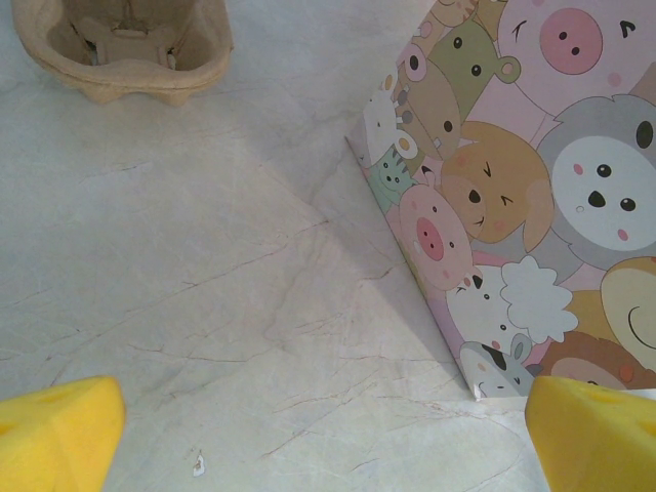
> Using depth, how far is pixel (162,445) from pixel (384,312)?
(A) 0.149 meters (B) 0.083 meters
(A) 0.149 meters
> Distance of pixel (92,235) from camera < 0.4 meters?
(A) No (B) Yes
(B) Yes
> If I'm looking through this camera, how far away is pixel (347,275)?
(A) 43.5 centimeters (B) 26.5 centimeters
(B) 26.5 centimeters
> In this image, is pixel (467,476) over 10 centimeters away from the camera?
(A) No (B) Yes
(B) Yes
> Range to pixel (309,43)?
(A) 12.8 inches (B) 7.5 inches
(A) 12.8 inches
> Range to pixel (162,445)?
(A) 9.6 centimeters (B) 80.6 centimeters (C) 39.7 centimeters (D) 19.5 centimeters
(D) 19.5 centimeters
